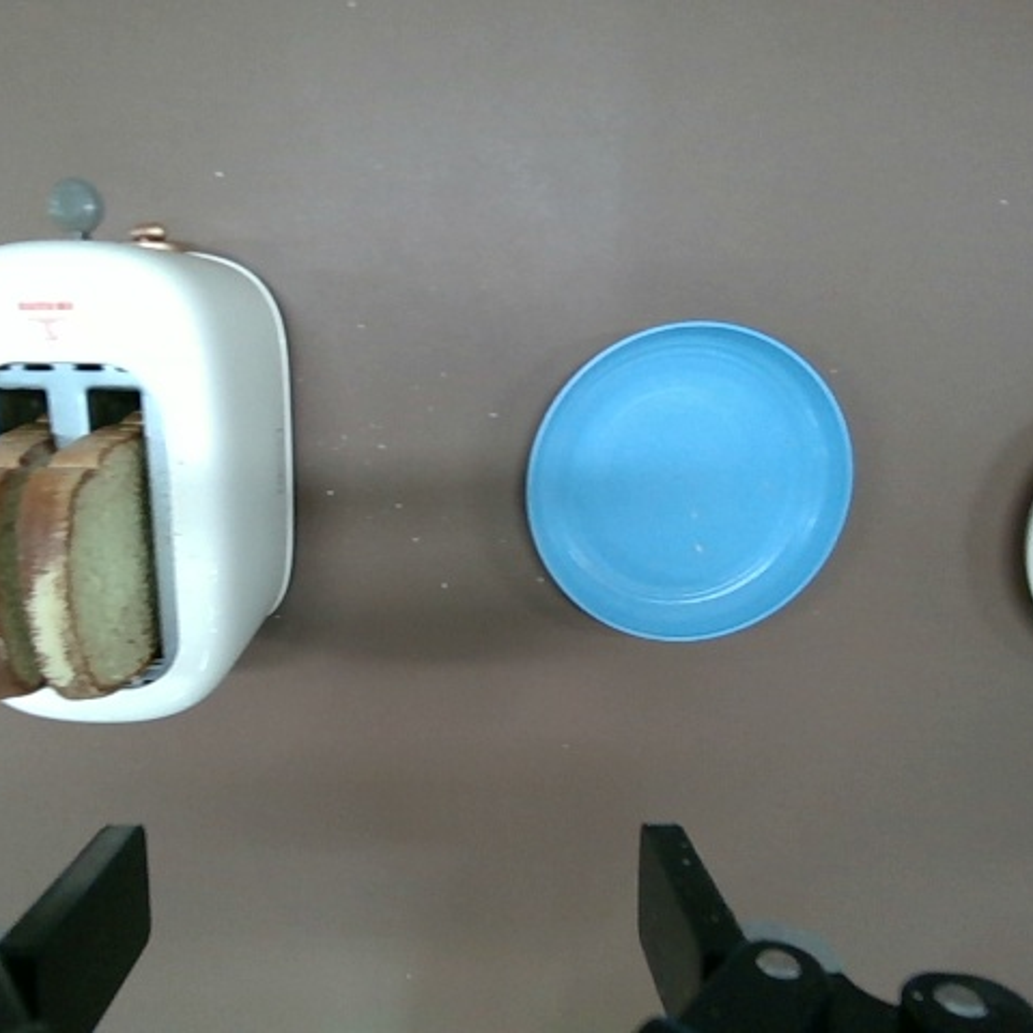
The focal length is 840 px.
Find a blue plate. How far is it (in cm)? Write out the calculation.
Pixel: (691, 478)
Endpoints: (526, 480), (853, 480)
Size in the image = 853 − 526 = 327 px
Real size ≈ 19.8 cm
Distance from the camera = focal length × real size ÷ size in the image = 840 × 19.8 ÷ 327 = 50.9 cm
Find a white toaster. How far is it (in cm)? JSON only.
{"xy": [227, 474], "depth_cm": 38.0}
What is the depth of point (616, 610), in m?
0.54
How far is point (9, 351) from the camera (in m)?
0.35
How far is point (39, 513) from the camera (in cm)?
30.8
